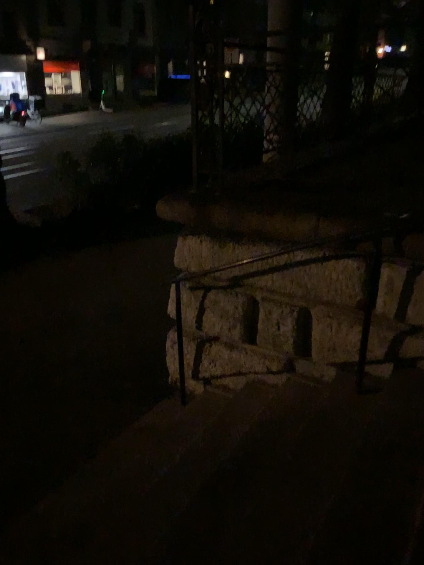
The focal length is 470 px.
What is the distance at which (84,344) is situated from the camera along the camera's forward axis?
14.6 feet

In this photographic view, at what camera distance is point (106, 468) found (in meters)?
2.98

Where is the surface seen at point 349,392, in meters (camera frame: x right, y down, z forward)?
(0.84, 0.71, 2.88)

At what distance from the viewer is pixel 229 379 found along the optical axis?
356 cm

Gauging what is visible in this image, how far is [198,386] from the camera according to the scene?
376 centimetres

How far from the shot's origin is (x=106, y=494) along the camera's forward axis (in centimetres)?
268

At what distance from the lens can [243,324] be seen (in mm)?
3371

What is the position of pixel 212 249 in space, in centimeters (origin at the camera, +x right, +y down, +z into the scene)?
(1, -19, 332)

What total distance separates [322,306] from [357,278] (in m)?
0.31

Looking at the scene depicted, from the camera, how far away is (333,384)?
9.91 ft

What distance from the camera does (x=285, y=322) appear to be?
3184 mm

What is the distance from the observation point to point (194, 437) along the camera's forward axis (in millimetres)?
2977

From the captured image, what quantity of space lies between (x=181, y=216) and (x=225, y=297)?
0.66 meters

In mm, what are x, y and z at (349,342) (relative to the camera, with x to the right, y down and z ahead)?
(878, 419, 2988)
